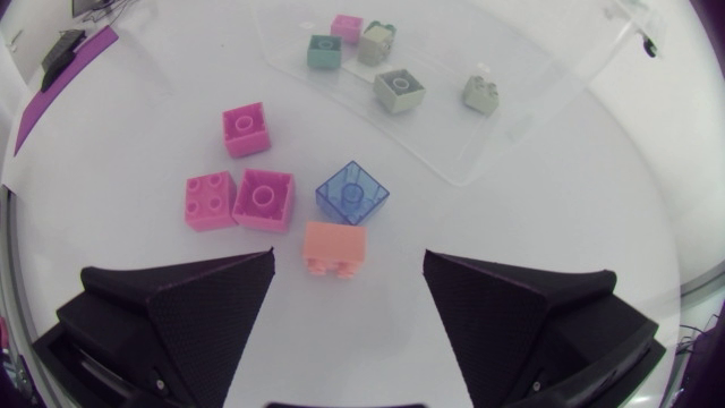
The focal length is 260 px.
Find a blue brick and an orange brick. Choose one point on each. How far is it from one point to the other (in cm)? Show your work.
Blue brick: at (352, 193), depth ≈ 15.2 cm
Orange brick: at (334, 244), depth ≈ 12.7 cm
Offset in the image plane ≈ 2.7 cm
Depth offset = 15.2 - 12.7 = 2.5 cm
Total distance = sqrt(offset in the image plane^2 + depth offset^2) = sqrt(2.7^2 + 2.5^2) = 3.7 cm
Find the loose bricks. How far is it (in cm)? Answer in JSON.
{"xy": [262, 200], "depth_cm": 15.0}
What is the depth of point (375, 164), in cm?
18.7
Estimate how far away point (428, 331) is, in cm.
13.7
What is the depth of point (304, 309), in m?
0.138
